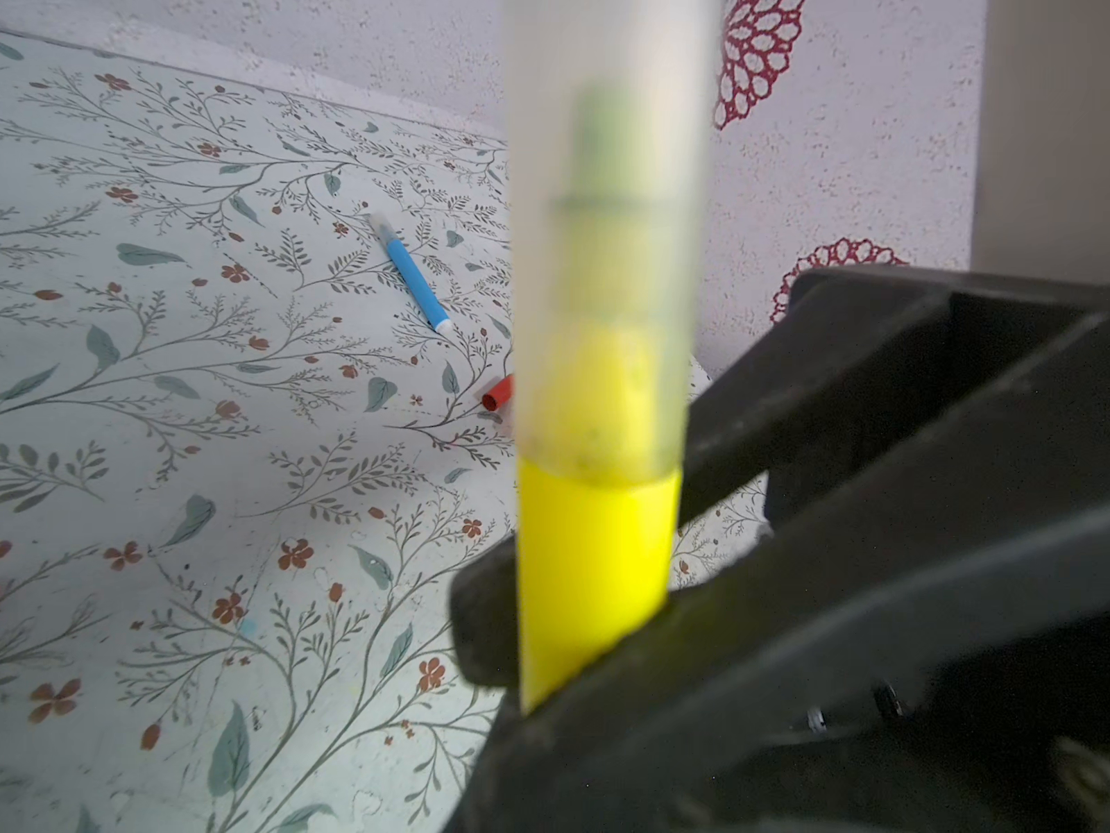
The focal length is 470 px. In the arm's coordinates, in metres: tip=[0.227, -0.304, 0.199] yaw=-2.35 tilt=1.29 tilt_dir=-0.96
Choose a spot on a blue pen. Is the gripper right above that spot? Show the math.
Blue pen: at (415, 282)
Where the gripper would land: (583, 681)
Gap right in the image ≈ -0.061 m
Gap up in the image ≈ 0.338 m
Image right, in the arm's axes = (cos(yaw), sin(yaw)) = (cos(-2.35), sin(-2.35)) = (-0.703, -0.711)
Image up, in the arm's axes = (-sin(yaw), cos(yaw)) = (0.711, -0.703)
Move = gap right × image right + gap up × image up = -0.061 × (-0.703, -0.711) + 0.338 × (0.711, -0.703) = (0.283, -0.194) m
Target = tip + move = (0.227, -0.304) + (0.283, -0.194) = (0.510, -0.498) m
Distance to move = √(0.283² + (-0.194)²) = 0.343 m
Lined up (within 0.02 m)? 0.343 ≥ 0.02, so no
